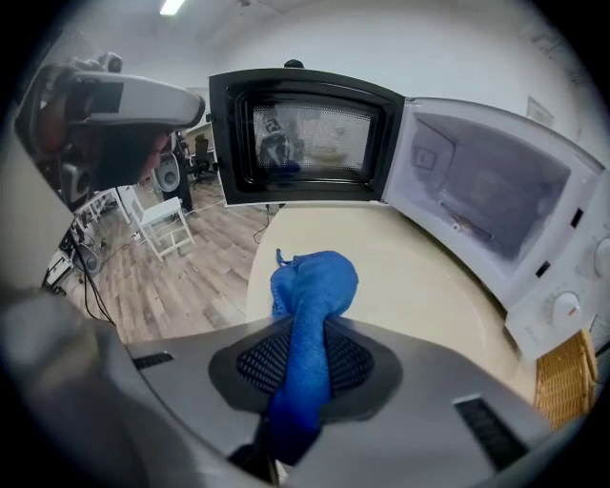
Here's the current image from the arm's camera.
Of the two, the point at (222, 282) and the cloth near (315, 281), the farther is the point at (222, 282).
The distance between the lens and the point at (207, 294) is 36.8 inches.
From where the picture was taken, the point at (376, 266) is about 7.2 inches away.
